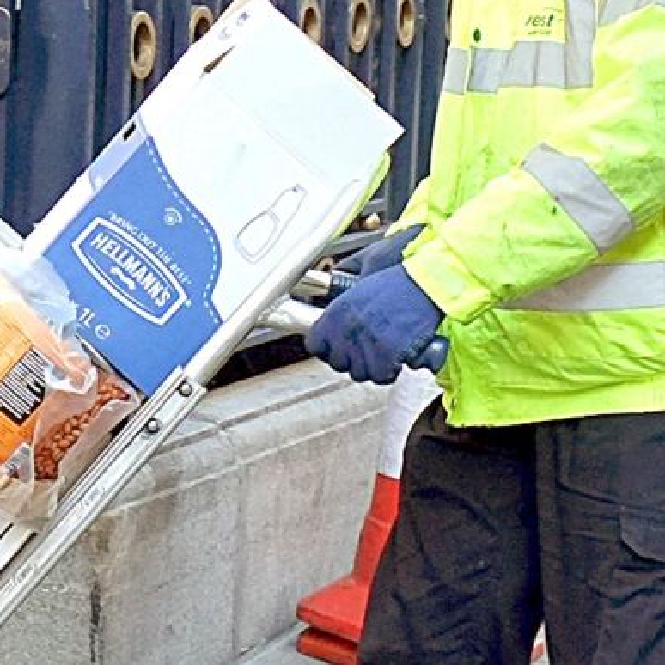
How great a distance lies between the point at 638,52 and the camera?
326 centimetres

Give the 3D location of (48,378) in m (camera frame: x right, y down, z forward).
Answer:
(-0.31, 0.05, 3.17)

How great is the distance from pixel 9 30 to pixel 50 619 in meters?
1.07

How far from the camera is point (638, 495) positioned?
3.45 meters

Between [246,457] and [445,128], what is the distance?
2.24 meters

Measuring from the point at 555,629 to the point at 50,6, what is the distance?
6.76ft

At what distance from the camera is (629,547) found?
3.45 metres

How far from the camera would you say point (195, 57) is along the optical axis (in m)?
3.25

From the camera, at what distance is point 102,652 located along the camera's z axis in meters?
5.24

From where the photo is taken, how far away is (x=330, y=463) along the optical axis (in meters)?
6.15

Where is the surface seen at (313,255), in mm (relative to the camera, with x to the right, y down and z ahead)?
(-21, -87, 3264)

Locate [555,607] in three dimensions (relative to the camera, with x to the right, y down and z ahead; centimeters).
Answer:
(27, 34, 355)

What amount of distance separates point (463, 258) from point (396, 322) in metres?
0.11

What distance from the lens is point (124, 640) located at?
17.5ft

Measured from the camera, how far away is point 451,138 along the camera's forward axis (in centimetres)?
357

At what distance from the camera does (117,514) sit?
5212mm
